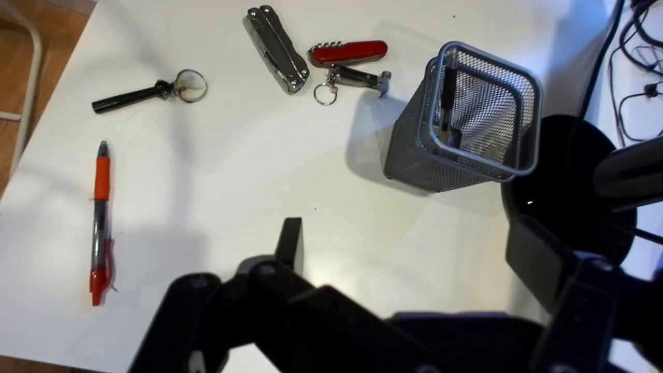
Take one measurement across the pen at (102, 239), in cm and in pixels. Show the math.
Actual size: about 14.0 cm
Edges: (99, 305), (107, 144)
Size in the image = sqrt((107 - 99)^2 + (305 - 144)^2) = 161 px
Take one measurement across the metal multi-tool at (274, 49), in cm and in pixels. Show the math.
Actual size: about 3.6 cm
Edges: (262, 57), (290, 40)
Size in the image = sqrt((290 - 262)^2 + (57 - 40)^2) = 33 px
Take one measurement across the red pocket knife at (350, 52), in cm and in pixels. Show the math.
Actual size: about 9.2 cm
Edges: (309, 56), (387, 50)
Size in the image = sqrt((387 - 309)^2 + (56 - 50)^2) = 78 px
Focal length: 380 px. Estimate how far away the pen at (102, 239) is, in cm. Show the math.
Distance from the camera = focal length * actual size / size in the image = 380 * 14.0 / 161 = 33.0 cm
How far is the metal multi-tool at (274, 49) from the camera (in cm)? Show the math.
Distance from the camera = focal length * actual size / size in the image = 380 * 3.6 / 33 = 41.5 cm
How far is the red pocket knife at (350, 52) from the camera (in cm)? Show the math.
Distance from the camera = focal length * actual size / size in the image = 380 * 9.2 / 78 = 44.8 cm
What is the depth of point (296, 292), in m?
0.098
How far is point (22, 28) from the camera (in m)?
1.048
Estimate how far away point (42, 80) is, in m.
1.047
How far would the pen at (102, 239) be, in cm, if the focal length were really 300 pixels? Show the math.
Distance from the camera = focal length * actual size / size in the image = 300 * 14.0 / 161 = 26.1 cm
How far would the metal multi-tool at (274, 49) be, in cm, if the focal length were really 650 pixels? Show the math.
Distance from the camera = focal length * actual size / size in the image = 650 * 3.6 / 33 = 70.9 cm
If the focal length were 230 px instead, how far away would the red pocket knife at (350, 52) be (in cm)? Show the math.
Distance from the camera = focal length * actual size / size in the image = 230 * 9.2 / 78 = 27.1 cm
